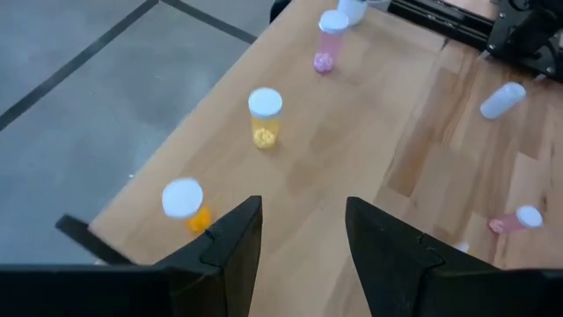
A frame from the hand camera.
Operator: Range to the spot at pixel (x=121, y=160)?
A) 580.4 centimeters B) 60.7 centimeters C) 273.5 centimeters D) 128.8 centimeters
Robot: D
Operator: Range to the orange bottle at (x=186, y=204)?
A) 18.2 centimeters B) 12.0 centimeters C) 27.7 centimeters
Robot: A
Operator: Range to the spot at pixel (x=76, y=114)?
A) 220.1 centimeters B) 137.2 centimeters
Robot: B
Operator: Range to the spot at pixel (x=195, y=250)?
A) 3.2 centimeters B) 6.4 centimeters
Robot: B
Operator: Range to the spot at pixel (x=206, y=224)?
A) 187.9 centimeters B) 23.2 centimeters C) 46.6 centimeters D) 93.6 centimeters
Robot: B
